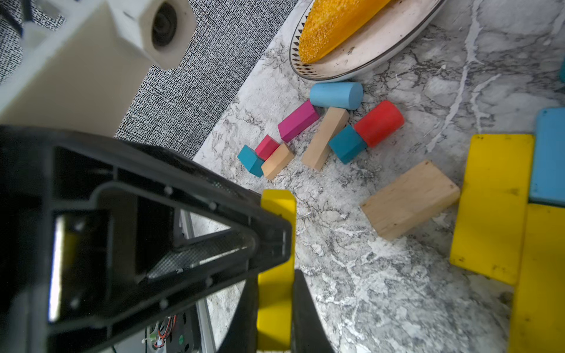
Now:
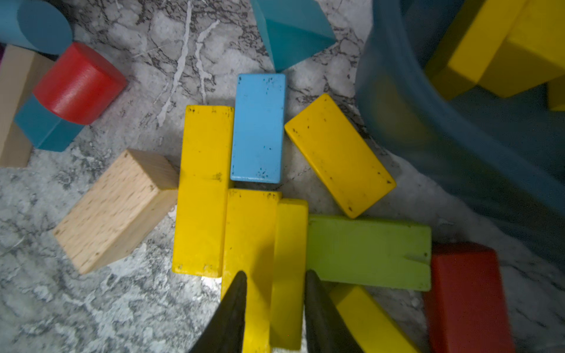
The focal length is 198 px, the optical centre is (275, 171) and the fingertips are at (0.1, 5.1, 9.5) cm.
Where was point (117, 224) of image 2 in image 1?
[415, 208]
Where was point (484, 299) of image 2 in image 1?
out of view
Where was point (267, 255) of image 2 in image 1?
out of view
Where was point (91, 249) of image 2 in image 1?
[390, 220]
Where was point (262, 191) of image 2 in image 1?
out of view
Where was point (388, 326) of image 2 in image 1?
out of view
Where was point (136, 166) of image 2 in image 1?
[436, 170]
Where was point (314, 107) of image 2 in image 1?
out of view
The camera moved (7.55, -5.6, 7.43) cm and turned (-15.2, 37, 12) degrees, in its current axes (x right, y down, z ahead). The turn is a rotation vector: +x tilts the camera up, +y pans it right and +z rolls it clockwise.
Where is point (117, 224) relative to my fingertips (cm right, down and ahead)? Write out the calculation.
Match in image 1: (415, 208)
Lens distortion: small
Without the rotation = (415, 208) rotated by (15.2, -37, -12) degrees = (268, 140)
Shift in x = 268 - 117 = 151 px
Pixels from centre = 268 - 275 = -7 px
Depth = (focal length · move right - pixels from centre · move ahead) / shift = (198 · 7.55 - (-7) · 7.43) / 151 = (1494.9 - (-52.01)) / 151 = 1546.91 / 151 = 10.2 cm
Right of the camera = (x - centre x) · depth / focal length = (117 - 275) · 10.2 / 198 = -8.1 cm
Down from the camera = (y - centre y) · depth / focal length = (224 - 171) · 10.2 / 198 = 2.7 cm
From the fingertips = (right, down, depth) - fingertips = (-8.1, 2.7, 10.2) - (0.1, 5.1, 9.5) = (-8.2, -2.4, 0.7) cm
Between the fingers? no
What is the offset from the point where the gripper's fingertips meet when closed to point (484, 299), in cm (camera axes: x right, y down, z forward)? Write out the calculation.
Match in image 1: out of view, so can't triangulate
Depth by eye ≈ 9.3 cm
Right of the camera ≈ 9.9 cm
Down from the camera ≈ 5.6 cm
From the fingertips = (right, down, depth) - fingertips = (9.9, 5.6, 9.3) - (0.1, 5.1, 9.5) = (9.8, 0.5, -0.2) cm
Between the fingers? no
